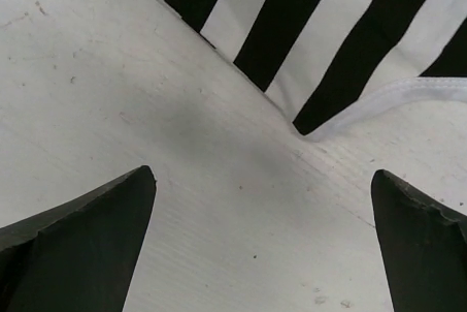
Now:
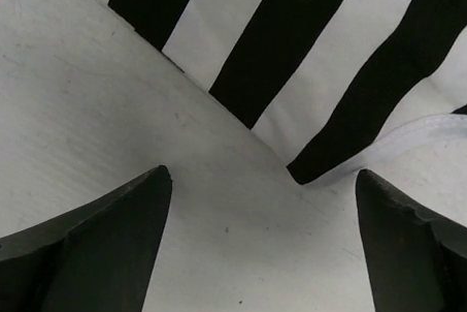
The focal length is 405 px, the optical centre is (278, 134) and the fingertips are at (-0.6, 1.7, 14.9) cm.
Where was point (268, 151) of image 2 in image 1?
[277, 110]
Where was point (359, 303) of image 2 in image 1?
[357, 259]
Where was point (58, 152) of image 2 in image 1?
[113, 123]
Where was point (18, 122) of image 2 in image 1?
[86, 99]
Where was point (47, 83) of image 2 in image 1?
[108, 68]
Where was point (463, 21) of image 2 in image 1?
[417, 3]
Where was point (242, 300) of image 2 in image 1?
[256, 254]
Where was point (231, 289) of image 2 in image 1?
[246, 244]
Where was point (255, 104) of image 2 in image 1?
[267, 71]
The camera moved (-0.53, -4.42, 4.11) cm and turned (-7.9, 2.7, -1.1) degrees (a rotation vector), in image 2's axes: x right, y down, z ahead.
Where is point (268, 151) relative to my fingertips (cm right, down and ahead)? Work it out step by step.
Same point in image 1: (277, 110)
Lens distortion: small
Without the rotation = (277, 110) rotated by (7.9, -2.7, 1.1) degrees = (259, 53)
Shift in y = 53 - 151 = -98 px
Pixels from centre = 53 - 134 = -81 px
Depth = (focal length * move down - pixels from centre * move ahead) / shift = (405 * (-4.42) - (-81) * 4.11) / (-98) = (-1790.1 - (-332.91)) / (-98) = -1457.19 / (-98) = 14.9 cm
Right of the camera = (x - centre x) * depth / focal length = (268 - 278) * 14.9 / 405 = -0.4 cm
Down from the camera = (y - centre y) * depth / focal length = (151 - 134) * 14.9 / 405 = 0.6 cm
Offset = (right, down, depth) - fingertips = (-0.4, 0.6, 14.9) - (-0.6, 1.7, 14.9) = (0.2, -1.1, 0.0) cm
Between the fingers? maybe
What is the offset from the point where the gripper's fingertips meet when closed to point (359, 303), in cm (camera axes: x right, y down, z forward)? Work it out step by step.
Same point in image 1: (357, 259)
Lens distortion: small
Without the rotation = (357, 259) rotated by (7.9, -2.7, 1.1) degrees = (333, 200)
Shift in y = 200 - 303 = -103 px
Pixels from centre = 200 - 134 = 66 px
Depth = (focal length * move down - pixels from centre * move ahead) / shift = (405 * (-4.42) - 66 * 4.11) / (-103) = (-1790.1 - 271.26) / (-103) = -2061.36 / (-103) = 20.0 cm
Right of the camera = (x - centre x) * depth / focal length = (359 - 278) * 20.0 / 405 = 4.0 cm
Down from the camera = (y - centre y) * depth / focal length = (303 - 134) * 20.0 / 405 = 8.3 cm
Offset = (right, down, depth) - fingertips = (4.0, 8.3, 20.0) - (-0.6, 1.7, 14.9) = (4.6, 6.6, 5.1) cm
Between the fingers? no
